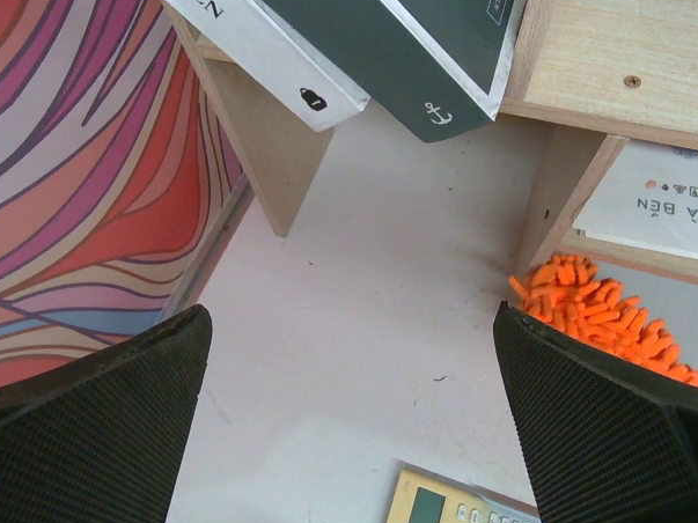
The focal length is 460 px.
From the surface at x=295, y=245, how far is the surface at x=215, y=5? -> 32.3 cm.
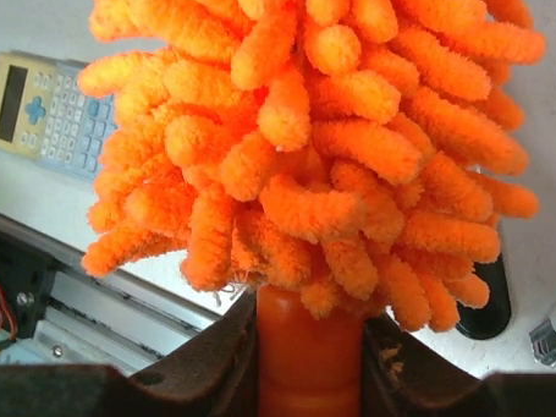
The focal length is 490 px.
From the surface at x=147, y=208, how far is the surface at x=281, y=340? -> 4.0 cm.
